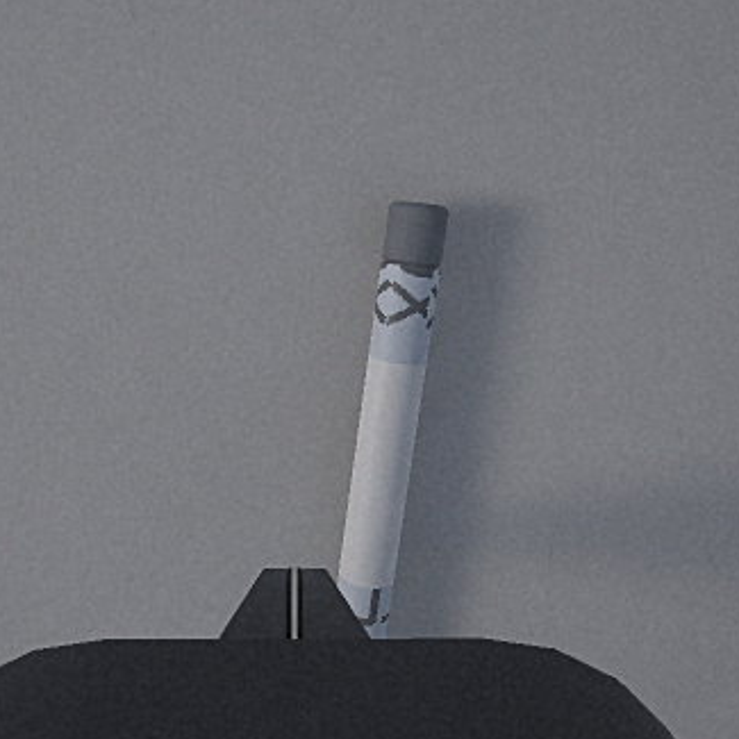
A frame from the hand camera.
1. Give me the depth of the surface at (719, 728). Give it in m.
Its depth is about 0.199 metres.
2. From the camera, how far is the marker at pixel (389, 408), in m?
Around 0.161 metres.
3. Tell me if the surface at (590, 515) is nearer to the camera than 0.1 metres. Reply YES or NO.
NO
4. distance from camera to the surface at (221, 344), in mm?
Roughly 166 millimetres.
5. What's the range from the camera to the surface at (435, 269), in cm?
Close to 15.8 centimetres.
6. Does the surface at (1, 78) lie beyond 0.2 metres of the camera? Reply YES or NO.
NO
